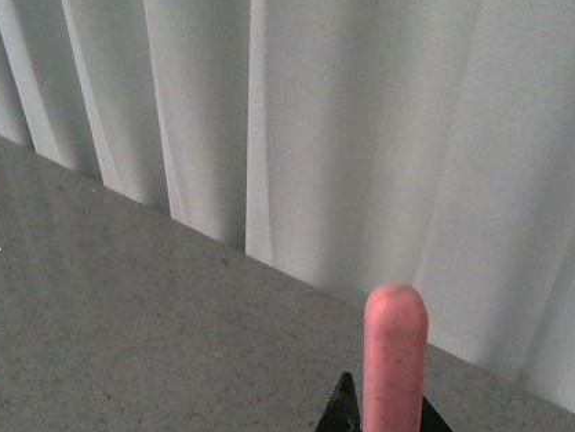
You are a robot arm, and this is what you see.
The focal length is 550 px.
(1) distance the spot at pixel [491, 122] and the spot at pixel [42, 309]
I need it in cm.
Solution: That's roughly 47.1 cm.
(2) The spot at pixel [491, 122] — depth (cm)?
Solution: About 39.7 cm.
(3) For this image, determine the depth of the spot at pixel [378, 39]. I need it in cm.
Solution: The depth is 46.8 cm.
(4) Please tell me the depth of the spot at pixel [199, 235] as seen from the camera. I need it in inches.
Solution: Approximately 27.5 in.
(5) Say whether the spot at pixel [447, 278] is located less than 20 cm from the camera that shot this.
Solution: No.
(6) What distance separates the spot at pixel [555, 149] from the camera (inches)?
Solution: The depth is 15.4 in.
